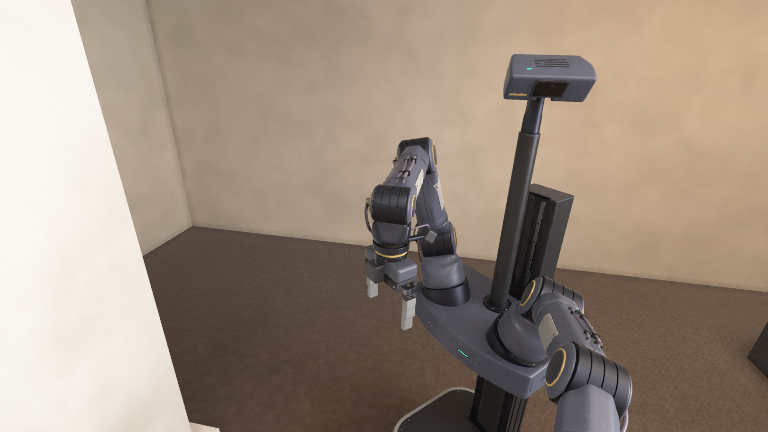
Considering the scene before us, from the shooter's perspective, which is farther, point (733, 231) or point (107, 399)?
point (733, 231)

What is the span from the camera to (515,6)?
2.404 meters

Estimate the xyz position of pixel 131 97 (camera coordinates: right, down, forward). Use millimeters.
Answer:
(-2014, -945, 2812)

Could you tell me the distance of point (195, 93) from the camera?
3081mm

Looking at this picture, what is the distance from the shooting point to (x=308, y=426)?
168.1 centimetres

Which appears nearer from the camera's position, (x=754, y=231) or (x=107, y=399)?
(x=107, y=399)

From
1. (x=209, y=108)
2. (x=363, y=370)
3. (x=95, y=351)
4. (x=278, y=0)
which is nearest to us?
(x=95, y=351)

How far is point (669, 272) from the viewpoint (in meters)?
2.911

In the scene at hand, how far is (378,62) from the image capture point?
2.704m

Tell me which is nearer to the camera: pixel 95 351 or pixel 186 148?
pixel 95 351

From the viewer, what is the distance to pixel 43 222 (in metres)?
0.851

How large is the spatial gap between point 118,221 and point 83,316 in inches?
10.80

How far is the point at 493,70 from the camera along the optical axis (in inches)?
101.53

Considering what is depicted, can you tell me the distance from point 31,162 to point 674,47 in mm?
3275

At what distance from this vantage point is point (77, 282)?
37.26 inches

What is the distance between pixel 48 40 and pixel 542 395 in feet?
7.776

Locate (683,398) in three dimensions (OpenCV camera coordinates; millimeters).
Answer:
(1599, 974, 1883)

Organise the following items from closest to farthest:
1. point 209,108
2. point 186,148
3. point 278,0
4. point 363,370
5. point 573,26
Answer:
point 363,370 < point 573,26 < point 278,0 < point 209,108 < point 186,148

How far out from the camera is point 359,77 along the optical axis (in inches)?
109.17

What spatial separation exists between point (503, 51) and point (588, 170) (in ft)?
3.662

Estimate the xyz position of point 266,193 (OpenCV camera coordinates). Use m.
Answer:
(-1.112, -0.213, 3.337)

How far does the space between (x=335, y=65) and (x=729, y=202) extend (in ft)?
10.329

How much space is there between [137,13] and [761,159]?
4772mm
